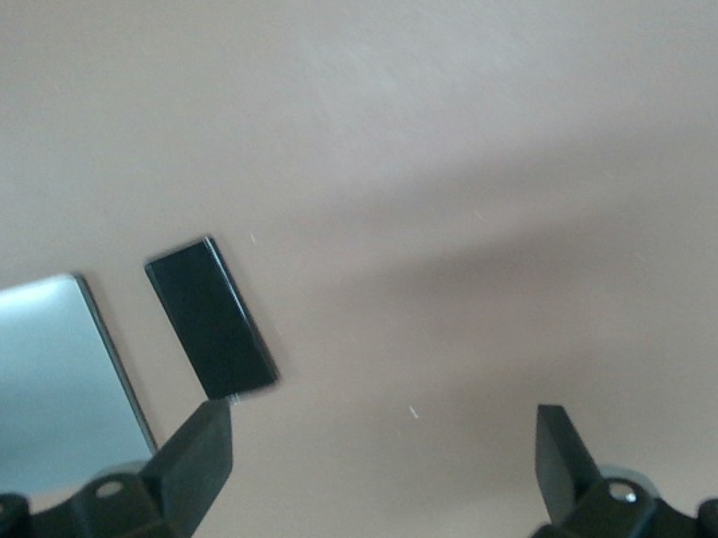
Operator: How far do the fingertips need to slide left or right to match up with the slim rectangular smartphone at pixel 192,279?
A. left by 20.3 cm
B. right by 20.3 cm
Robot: A
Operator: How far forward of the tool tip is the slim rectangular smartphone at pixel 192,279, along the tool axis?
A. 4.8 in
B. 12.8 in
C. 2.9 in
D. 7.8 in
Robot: B
